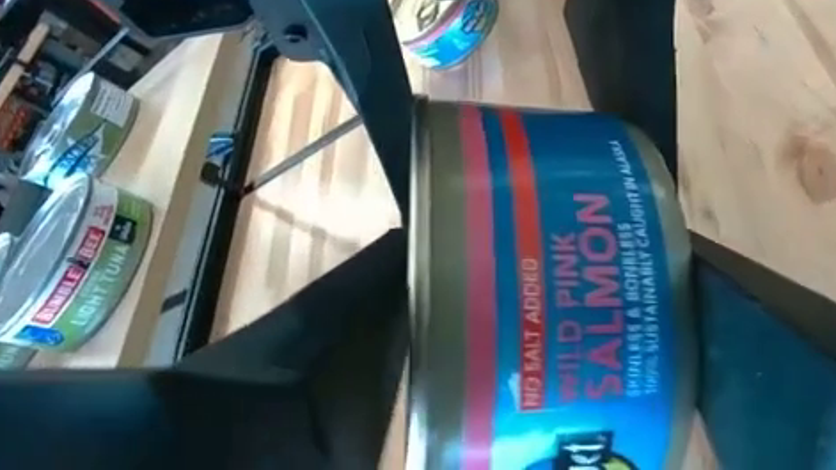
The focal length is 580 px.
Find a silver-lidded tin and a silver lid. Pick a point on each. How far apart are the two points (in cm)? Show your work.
Silver-lidded tin: pixel (75, 144), depth ≈ 37.6 cm
Silver lid: pixel (39, 249), depth ≈ 27.9 cm
Offset in the image plane ≈ 7.6 cm
Depth offset = 37.6 - 27.9 = 9.7 cm
Straight-line distance = √(offset in the image plane² + depth offset²) = √(7.6² + 9.7²) = 12.3 cm
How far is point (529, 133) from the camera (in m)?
0.098
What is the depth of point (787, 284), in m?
0.080
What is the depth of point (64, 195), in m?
0.297
